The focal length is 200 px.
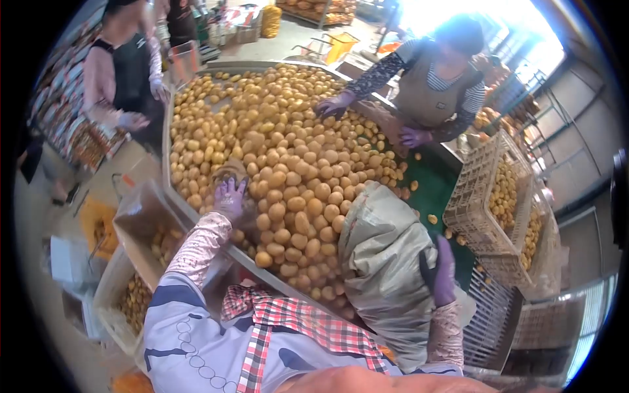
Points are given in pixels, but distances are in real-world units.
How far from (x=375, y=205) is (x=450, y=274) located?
27.0 centimetres

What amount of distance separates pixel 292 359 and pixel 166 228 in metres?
0.851

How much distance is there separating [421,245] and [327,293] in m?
0.301

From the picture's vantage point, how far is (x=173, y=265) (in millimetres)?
289

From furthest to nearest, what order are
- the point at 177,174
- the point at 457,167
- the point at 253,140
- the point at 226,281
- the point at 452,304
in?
the point at 226,281 > the point at 457,167 > the point at 253,140 > the point at 177,174 > the point at 452,304

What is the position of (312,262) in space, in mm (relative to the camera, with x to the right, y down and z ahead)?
(-25, 176, 556)

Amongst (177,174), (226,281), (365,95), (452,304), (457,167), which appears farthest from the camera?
(226,281)

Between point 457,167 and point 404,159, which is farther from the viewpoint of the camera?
point 457,167

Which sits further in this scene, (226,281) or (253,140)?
(226,281)

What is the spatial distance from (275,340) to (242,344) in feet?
0.163

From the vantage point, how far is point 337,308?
1.702 feet

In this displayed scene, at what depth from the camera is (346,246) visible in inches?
19.85

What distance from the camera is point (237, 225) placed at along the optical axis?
0.542m

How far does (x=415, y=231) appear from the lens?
53.4cm

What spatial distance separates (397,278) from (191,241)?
470 millimetres

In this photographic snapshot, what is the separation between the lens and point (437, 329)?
30.9cm

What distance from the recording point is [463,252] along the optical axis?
2.480 feet

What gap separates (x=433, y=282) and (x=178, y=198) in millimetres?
719

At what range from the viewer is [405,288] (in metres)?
0.415

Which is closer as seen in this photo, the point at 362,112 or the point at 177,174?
the point at 177,174

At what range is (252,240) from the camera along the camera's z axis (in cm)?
55.2

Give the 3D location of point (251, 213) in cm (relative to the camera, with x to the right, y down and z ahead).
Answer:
(-19.5, 3.8, 54.5)

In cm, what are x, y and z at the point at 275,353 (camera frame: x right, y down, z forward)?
(-5.6, 19.1, 19.1)
